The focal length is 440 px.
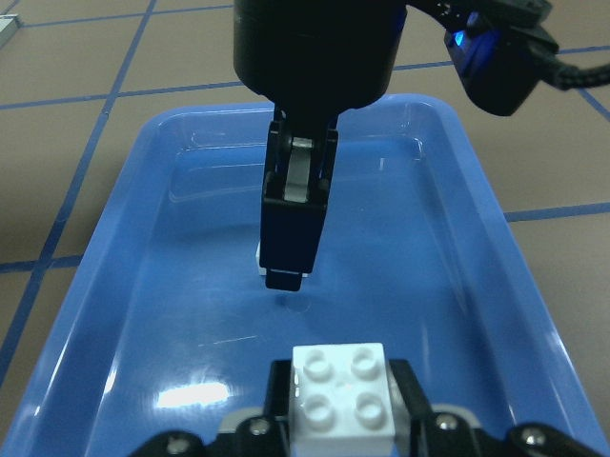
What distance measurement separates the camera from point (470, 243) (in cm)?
28.9

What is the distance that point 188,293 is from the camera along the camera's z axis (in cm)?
28.9

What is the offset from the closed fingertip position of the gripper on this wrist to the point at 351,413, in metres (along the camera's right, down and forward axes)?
(0.002, -0.001, -0.025)

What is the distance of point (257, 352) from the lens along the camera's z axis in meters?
0.26

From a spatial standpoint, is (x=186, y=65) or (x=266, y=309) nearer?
(x=266, y=309)

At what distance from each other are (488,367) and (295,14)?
203 millimetres

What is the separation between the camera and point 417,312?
0.884 feet

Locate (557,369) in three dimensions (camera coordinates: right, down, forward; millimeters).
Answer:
(117, 67, 208)

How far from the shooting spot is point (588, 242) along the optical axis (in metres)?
0.30

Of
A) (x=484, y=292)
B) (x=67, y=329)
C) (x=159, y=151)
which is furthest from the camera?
(x=159, y=151)

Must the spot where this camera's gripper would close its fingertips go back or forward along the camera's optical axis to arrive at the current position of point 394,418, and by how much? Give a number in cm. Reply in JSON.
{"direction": "back", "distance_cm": 2.3}

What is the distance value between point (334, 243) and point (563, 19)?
0.47 metres

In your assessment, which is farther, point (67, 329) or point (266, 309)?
point (266, 309)

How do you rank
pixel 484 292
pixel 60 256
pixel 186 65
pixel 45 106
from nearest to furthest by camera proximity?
pixel 484 292
pixel 60 256
pixel 45 106
pixel 186 65

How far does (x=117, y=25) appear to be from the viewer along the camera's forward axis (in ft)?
2.05

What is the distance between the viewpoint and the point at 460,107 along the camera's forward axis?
42.8cm

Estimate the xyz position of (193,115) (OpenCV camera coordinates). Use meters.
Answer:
(-0.098, -0.098, 0.386)

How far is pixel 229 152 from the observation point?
0.39 m

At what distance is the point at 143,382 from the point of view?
24.8 centimetres

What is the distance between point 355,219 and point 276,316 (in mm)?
98

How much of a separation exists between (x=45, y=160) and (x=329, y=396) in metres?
0.38

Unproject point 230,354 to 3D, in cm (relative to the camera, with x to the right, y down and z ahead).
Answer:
(-4.4, 7.3, 25.7)

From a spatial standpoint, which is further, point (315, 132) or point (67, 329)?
point (67, 329)

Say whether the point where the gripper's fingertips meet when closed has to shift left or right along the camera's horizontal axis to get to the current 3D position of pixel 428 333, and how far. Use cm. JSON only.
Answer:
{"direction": "right", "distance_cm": 5.9}

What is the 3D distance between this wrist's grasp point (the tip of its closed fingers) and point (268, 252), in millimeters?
74

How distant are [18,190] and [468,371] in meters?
0.38

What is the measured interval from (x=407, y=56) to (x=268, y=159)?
378 millimetres
